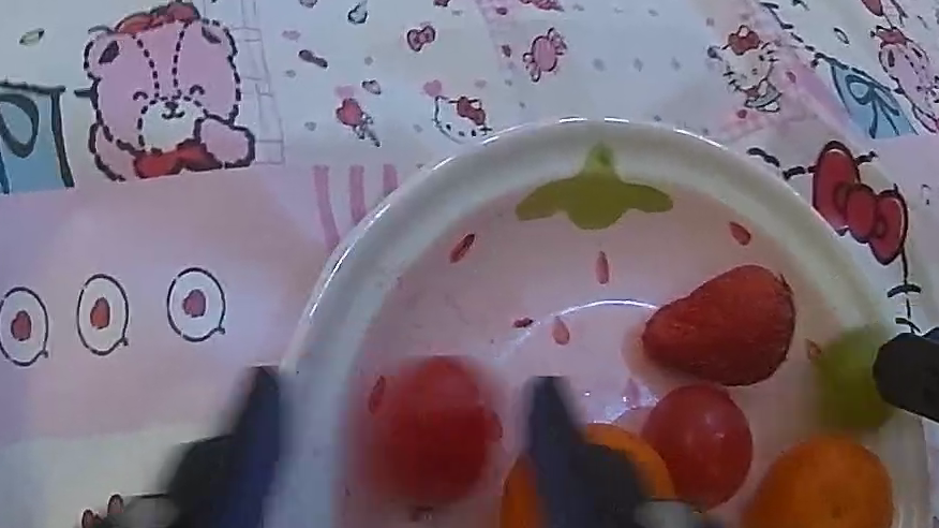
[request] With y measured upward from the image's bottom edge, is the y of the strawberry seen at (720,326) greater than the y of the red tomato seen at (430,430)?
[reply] yes
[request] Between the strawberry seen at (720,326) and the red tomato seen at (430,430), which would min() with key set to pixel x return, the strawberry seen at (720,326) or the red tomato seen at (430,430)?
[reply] the red tomato
